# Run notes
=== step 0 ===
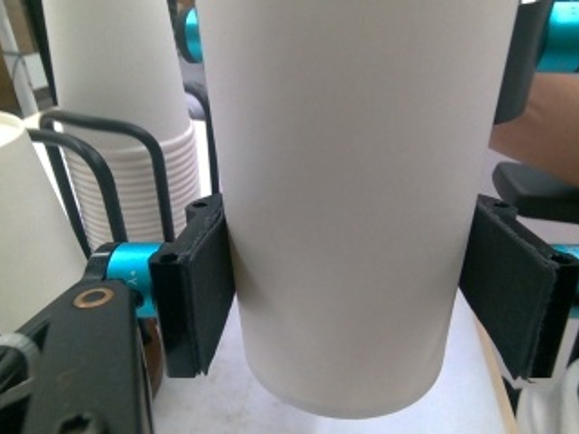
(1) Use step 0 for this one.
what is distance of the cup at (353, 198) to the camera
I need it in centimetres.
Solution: I'd estimate 7 centimeters.
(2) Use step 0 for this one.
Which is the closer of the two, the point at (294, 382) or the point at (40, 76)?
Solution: Closer: the point at (294, 382)
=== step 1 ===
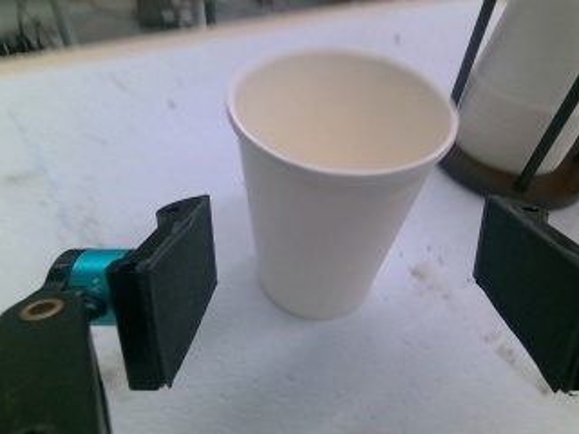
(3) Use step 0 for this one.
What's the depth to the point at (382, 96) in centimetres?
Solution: It's about 6 centimeters away.
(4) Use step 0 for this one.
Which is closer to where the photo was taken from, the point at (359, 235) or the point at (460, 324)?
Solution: Looks like the point at (359, 235).
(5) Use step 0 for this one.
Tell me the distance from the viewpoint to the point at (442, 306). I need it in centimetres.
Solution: The point at (442, 306) sits about 9 centimeters away.
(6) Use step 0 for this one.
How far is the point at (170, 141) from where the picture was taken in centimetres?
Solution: About 22 centimeters from the camera.
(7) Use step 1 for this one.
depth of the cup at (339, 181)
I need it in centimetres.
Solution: Maybe 10 centimeters.
